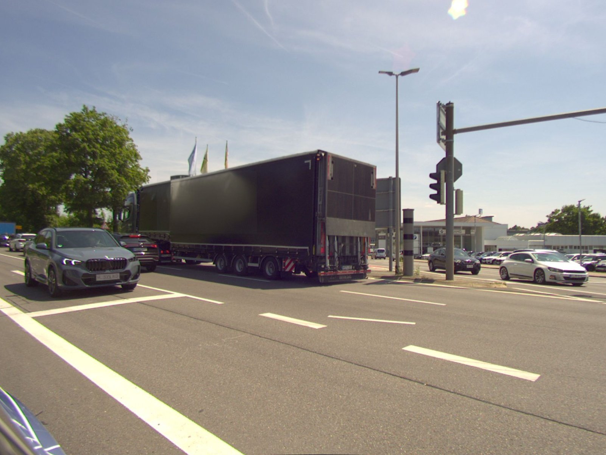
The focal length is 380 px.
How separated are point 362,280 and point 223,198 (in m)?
6.57

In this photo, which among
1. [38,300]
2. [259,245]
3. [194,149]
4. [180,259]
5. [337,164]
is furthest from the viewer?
[194,149]

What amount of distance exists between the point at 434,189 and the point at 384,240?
2.89 meters

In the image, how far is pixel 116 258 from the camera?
9121mm

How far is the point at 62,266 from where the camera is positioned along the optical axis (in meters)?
8.74

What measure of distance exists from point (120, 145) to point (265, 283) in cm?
4733

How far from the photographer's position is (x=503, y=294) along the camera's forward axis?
32.6 feet

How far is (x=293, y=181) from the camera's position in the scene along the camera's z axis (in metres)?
12.1

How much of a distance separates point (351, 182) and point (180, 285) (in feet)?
19.0

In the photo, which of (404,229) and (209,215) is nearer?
(404,229)

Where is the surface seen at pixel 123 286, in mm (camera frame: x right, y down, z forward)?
(-4569, 1464, 9891)

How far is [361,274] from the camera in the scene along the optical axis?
1143 cm

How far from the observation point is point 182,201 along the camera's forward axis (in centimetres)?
1740

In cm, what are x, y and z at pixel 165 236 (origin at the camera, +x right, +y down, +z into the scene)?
(-657, 39, 1848)

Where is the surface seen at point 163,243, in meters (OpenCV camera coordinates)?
(-6.30, 0.71, 17.51)

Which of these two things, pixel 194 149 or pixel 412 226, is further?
pixel 194 149

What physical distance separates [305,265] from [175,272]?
6.58 metres

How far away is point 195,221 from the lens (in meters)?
16.5

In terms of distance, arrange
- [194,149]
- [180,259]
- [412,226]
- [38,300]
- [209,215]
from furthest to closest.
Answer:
[194,149]
[180,259]
[209,215]
[412,226]
[38,300]

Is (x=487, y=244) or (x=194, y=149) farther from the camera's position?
(x=487, y=244)

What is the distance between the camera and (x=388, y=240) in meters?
12.5

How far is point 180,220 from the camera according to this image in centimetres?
1755

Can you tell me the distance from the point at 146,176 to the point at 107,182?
8.30m
